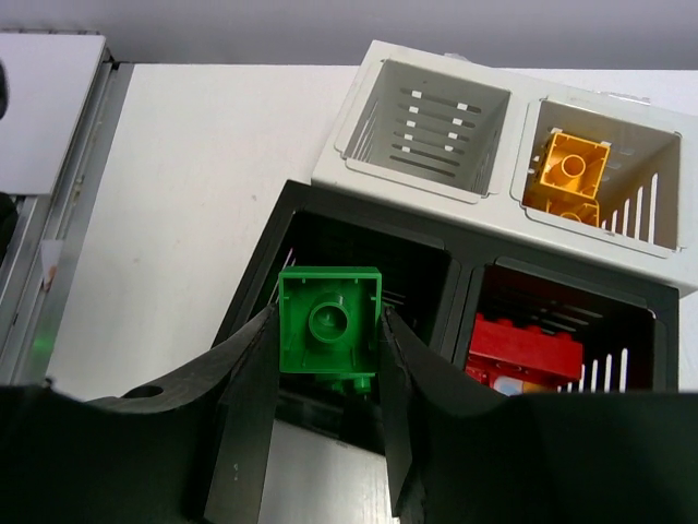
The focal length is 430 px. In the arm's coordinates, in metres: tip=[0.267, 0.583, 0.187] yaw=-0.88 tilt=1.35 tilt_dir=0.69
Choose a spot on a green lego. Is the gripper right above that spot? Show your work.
Green lego: pixel (328, 305)
Spot straight below the gripper: (331, 315)
Gap right in the picture ≈ -0.001 m
Gap up in the picture ≈ -0.003 m
Picture right, in the arm's axes = (cos(yaw), sin(yaw)) = (cos(-0.88), sin(-0.88)) = (0.637, -0.771)
Picture up, in the arm's axes = (-sin(yaw), cos(yaw)) = (0.771, 0.637)
Move = gap right · picture right + gap up · picture up = -0.001 · (0.637, -0.771) + (-0.003) · (0.771, 0.637) = (-0.003, -0.001) m
Target = tip + move = (0.267, 0.583) + (-0.003, -0.001) = (0.264, 0.582) m
Length of the move = √((-0.003)² + (-0.001)²) = 0.003 m
Lined up (within 0.02 m)? 0.003 < 0.02, so yes
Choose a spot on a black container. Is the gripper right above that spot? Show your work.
Black container: pixel (447, 272)
Spot straight below the gripper: (331, 315)
Gap right in the picture ≈ 0.050 m
Gap up in the picture ≈ 0.032 m
Picture right, in the arm's axes = (cos(yaw), sin(yaw)) = (cos(-0.88), sin(-0.88)) = (0.637, -0.771)
Picture up, in the arm's axes = (-sin(yaw), cos(yaw)) = (0.771, 0.637)
Move = gap right · picture right + gap up · picture up = 0.050 · (0.637, -0.771) + 0.032 · (0.771, 0.637) = (0.057, -0.018) m
Target = tip + move = (0.267, 0.583) + (0.057, -0.018) = (0.324, 0.565) m
Length of the move = √(0.057² + (-0.018)²) = 0.060 m
Lined up (within 0.02 m)? 0.060 ≥ 0.02, so no
